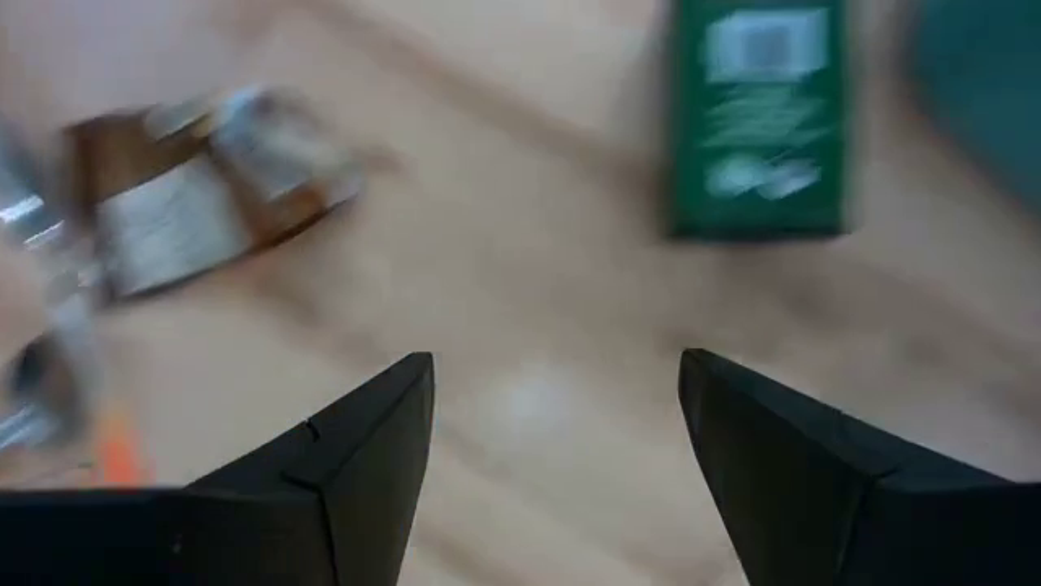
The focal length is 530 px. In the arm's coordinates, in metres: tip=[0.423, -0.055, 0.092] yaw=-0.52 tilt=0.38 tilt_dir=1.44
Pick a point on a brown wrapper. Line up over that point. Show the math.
Brown wrapper: at (213, 186)
Going straight down, the gripper lands at: (583, 334)
Offset right in the image ≈ -0.132 m
Offset up in the image ≈ 0.055 m
Image right, in the arm's axes = (cos(yaw), sin(yaw)) = (cos(-0.52), sin(-0.52)) = (0.868, -0.497)
Image up, in the arm's axes = (-sin(yaw), cos(yaw)) = (0.497, 0.868)
Move = offset right · image right + offset up · image up = -0.132 · (0.868, -0.497) + 0.055 · (0.497, 0.868) = (-0.087, 0.113) m
New position = tip + move = (0.423, -0.055) + (-0.087, 0.113) = (0.336, 0.058) m
Length of the move = √((-0.087)² + 0.113²) = 0.143 m
Lined up already (within 0.02 m)? 0.143 ≥ 0.02, so no
